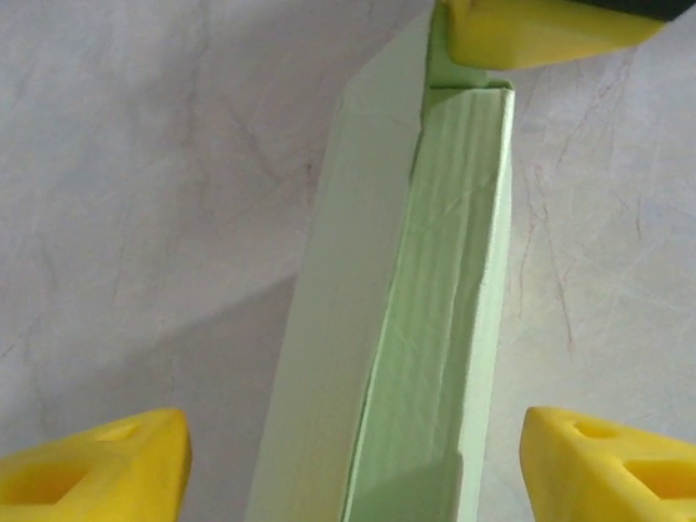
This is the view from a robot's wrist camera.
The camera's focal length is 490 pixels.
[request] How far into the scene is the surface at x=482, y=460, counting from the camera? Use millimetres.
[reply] 182 mm.
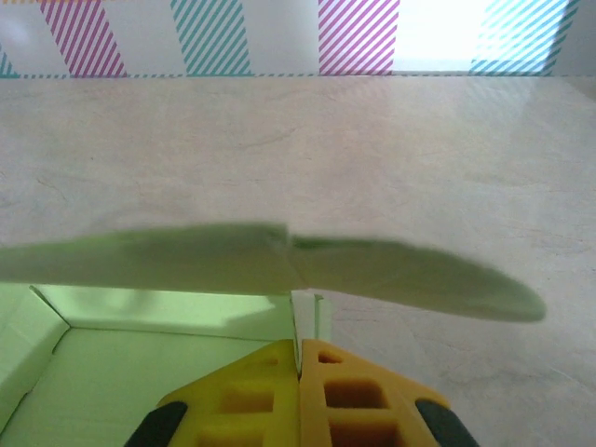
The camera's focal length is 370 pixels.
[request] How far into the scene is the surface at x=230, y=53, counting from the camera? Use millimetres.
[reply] 450 mm.
